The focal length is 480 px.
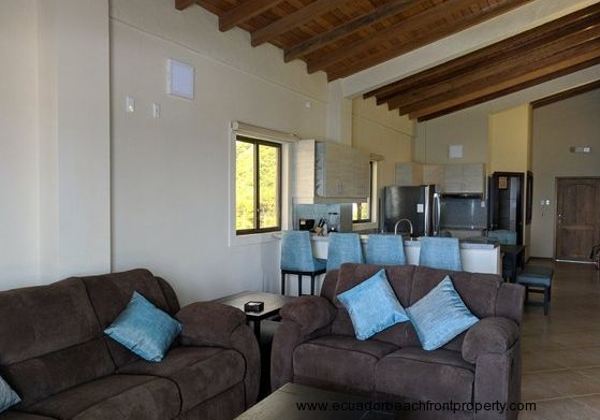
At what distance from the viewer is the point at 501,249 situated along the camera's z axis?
623 centimetres

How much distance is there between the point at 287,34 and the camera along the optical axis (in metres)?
5.20

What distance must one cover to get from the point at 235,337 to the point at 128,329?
0.66 meters

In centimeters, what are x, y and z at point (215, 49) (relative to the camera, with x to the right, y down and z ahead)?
(-80, -151, 451)

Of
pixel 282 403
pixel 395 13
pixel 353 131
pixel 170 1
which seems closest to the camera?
pixel 282 403

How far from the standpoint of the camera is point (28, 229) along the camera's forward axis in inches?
120

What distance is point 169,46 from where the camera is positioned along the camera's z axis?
398 cm

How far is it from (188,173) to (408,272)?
2066 mm

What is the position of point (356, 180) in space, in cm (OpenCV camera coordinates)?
(79, -40, 668)

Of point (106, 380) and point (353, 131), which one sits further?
point (353, 131)

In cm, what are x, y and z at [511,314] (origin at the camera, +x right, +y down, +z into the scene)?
(135, 66, 306)

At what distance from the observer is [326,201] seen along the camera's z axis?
600 cm

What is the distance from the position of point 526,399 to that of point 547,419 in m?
0.31

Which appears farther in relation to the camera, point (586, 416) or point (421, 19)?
point (421, 19)

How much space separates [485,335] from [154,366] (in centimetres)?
186

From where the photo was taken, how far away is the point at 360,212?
26.1 ft

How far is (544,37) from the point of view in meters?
6.57

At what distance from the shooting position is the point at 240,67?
486 cm

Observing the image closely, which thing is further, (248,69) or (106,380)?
(248,69)

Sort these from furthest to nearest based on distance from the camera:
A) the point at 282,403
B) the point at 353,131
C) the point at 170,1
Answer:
the point at 353,131
the point at 170,1
the point at 282,403

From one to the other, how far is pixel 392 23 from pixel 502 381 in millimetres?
4101

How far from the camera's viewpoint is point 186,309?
3214 millimetres

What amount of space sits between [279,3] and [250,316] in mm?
2830
